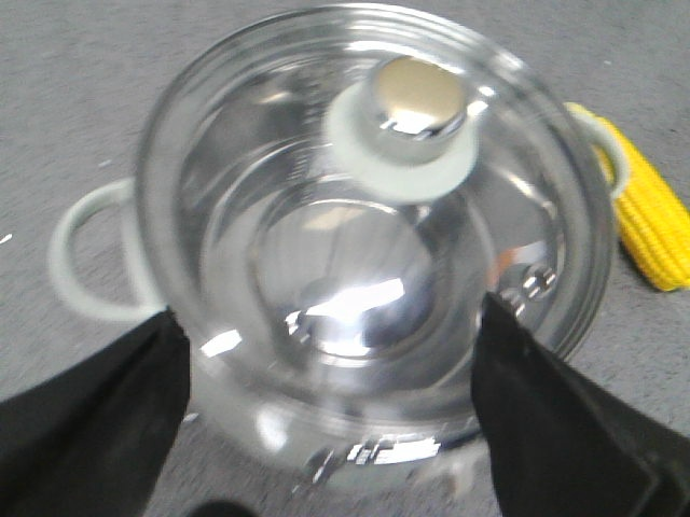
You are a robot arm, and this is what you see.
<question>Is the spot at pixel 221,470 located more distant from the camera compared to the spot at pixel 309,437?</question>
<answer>Yes.</answer>
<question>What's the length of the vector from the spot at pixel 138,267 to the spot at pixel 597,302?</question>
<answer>8.5 in.</answer>
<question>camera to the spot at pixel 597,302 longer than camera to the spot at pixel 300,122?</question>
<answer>No.</answer>
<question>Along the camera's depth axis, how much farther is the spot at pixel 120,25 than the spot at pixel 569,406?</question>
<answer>15.8 in.</answer>
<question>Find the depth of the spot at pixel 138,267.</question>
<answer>9.5 in.</answer>
